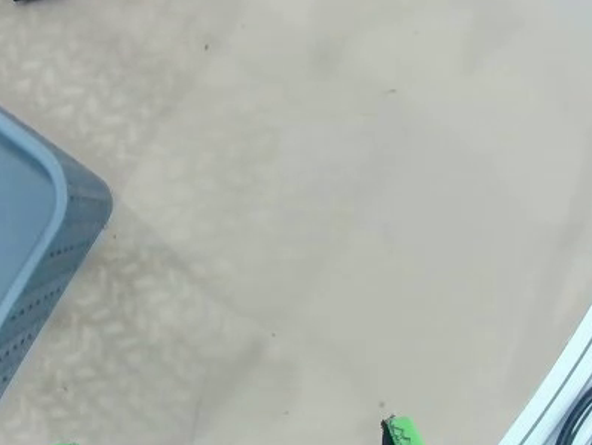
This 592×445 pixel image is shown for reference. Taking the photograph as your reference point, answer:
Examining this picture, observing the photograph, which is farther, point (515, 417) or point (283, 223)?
point (515, 417)

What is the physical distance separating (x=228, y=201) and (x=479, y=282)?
0.170 meters

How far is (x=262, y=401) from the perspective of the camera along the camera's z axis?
1.066 ft

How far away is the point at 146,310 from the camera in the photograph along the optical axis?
31.4cm

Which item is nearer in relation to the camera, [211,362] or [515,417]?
[211,362]

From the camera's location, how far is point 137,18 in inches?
12.06

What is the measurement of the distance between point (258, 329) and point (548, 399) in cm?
37.4

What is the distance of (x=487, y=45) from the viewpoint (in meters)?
0.334

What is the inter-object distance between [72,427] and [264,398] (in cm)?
12.9

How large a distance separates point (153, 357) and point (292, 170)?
14.3 cm

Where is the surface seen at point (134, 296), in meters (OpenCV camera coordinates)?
(-0.097, 0.044, 0.313)

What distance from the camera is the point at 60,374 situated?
309 millimetres

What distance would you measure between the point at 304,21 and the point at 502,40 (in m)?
0.135

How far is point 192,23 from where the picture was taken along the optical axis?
0.311m

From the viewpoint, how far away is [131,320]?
31.3 centimetres

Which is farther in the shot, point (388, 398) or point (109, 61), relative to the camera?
point (388, 398)

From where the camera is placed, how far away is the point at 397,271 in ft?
1.087

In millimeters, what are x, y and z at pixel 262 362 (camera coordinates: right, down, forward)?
(-20, 86, 324)

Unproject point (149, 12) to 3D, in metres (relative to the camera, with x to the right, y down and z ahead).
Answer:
(-0.087, -0.131, 0.307)

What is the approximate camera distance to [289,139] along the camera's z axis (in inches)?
12.61

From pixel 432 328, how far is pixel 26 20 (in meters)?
0.328
